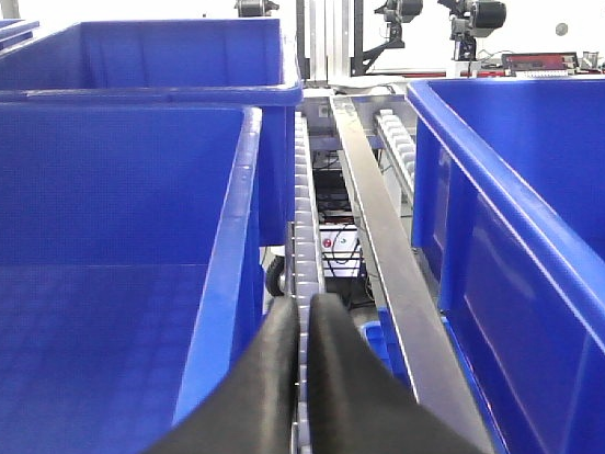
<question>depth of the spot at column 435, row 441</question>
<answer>About 6.8 centimetres.</answer>
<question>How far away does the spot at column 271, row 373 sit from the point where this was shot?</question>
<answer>About 8.4 centimetres.</answer>
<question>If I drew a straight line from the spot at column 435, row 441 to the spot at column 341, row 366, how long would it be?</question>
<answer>About 2.2 centimetres.</answer>
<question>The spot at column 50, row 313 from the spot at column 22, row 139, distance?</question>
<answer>About 14.9 centimetres.</answer>
